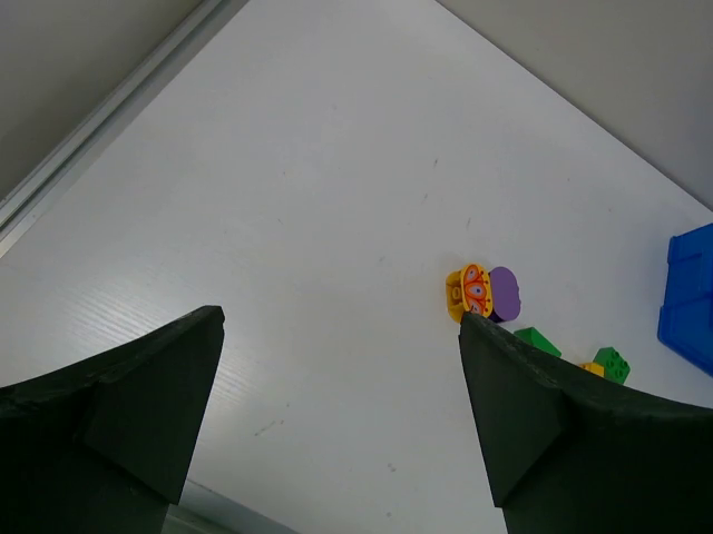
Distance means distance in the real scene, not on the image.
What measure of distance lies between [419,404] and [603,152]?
50.7 cm

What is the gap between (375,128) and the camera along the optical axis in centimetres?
53.1

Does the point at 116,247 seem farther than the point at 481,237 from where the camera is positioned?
No

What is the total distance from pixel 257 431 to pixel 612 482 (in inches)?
14.39

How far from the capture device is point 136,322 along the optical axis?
378 mm

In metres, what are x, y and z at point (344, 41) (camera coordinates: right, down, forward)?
(-0.015, -0.293, 0.554)

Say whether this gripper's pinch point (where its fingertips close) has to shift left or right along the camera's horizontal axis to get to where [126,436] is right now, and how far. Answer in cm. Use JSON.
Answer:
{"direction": "left", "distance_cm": 4.1}

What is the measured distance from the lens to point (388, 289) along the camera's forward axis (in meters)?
0.472

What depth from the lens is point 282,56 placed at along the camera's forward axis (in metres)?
0.514

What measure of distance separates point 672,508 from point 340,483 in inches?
15.18

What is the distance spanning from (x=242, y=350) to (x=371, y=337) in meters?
0.130

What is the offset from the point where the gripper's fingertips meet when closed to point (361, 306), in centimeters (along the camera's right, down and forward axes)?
(1.1, 2.0, 30.6)

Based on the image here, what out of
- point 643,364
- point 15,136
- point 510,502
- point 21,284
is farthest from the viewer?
point 643,364

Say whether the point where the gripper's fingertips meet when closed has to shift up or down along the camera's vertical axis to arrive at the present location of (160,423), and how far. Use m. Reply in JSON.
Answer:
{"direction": "down", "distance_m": 0.020}

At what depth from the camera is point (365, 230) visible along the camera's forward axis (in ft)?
1.588

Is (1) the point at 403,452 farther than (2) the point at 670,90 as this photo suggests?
No

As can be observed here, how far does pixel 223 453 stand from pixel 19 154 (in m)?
0.330

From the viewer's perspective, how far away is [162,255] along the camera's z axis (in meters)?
0.401

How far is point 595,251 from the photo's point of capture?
60.5 centimetres

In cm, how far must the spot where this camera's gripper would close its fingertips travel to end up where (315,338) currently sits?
28.6

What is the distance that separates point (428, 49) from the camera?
60.4 centimetres

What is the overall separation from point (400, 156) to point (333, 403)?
0.299 meters

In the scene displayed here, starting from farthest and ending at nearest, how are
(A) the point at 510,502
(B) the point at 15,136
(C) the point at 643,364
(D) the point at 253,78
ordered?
(C) the point at 643,364
(D) the point at 253,78
(B) the point at 15,136
(A) the point at 510,502

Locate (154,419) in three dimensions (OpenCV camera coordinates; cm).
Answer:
(-4.7, 3.5, 10.1)

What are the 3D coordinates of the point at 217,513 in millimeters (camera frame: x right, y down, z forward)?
(-115, 201, 359)

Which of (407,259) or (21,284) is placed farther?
(407,259)

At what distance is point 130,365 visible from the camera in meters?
0.092
